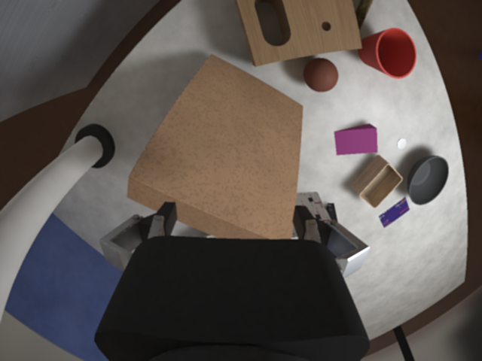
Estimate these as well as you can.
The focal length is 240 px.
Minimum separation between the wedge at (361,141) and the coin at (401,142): 6.7 centimeters
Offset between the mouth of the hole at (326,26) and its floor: 1.0 centimeters
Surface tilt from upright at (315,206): 0 degrees
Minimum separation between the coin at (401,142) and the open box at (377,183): 4.1 centimeters
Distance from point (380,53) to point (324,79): 14.9 centimeters
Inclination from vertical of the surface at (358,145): 70 degrees
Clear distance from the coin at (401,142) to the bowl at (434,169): 4.6 centimeters
